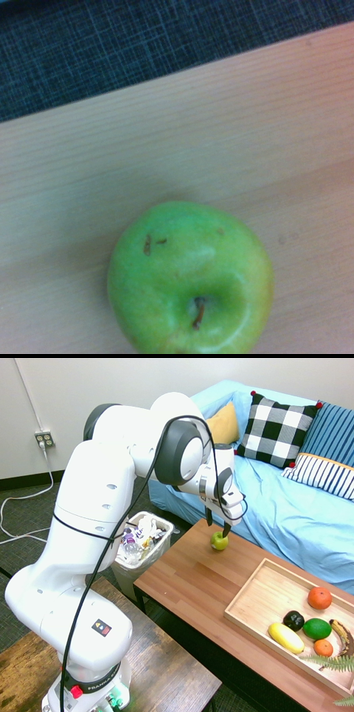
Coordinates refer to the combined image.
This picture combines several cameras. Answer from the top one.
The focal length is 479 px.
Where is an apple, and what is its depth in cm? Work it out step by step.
Location: (190, 286)
Edge pixels: (110, 262), (268, 315)
Span in pixels = √((268 − 110)² + (315 − 262)²) = 167 px
True span ≈ 6.2 cm
Distance from the camera = focal length × true span ÷ span in pixels = 479 × 6.2 ÷ 167 = 17.8 cm
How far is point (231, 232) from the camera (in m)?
0.18
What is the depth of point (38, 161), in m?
0.21
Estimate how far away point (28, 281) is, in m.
0.21
